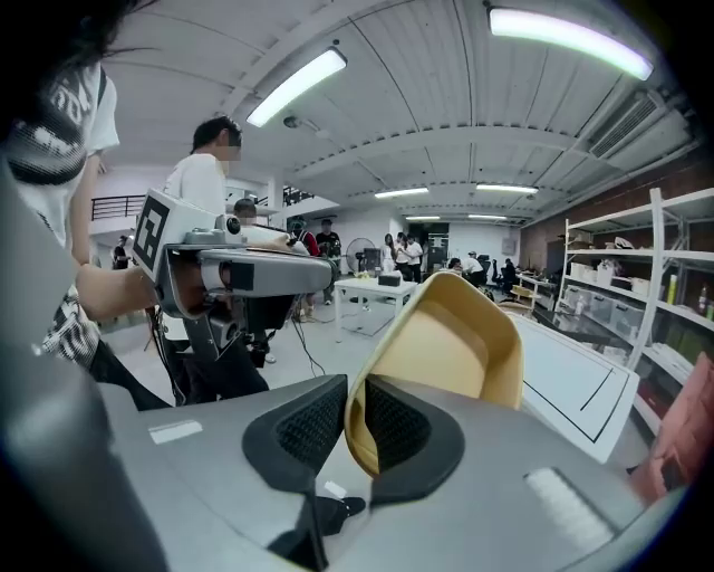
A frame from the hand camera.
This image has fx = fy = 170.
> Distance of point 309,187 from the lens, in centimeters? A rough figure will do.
Approximately 405 centimeters.
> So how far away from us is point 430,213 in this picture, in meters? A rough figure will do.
5.60 meters.
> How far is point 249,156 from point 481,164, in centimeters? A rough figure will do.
My estimate is 440 centimeters.
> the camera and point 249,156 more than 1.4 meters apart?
yep
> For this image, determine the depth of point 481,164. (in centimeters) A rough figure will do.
It's about 235 centimeters away.
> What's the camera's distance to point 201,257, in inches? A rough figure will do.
Its depth is about 4 inches.
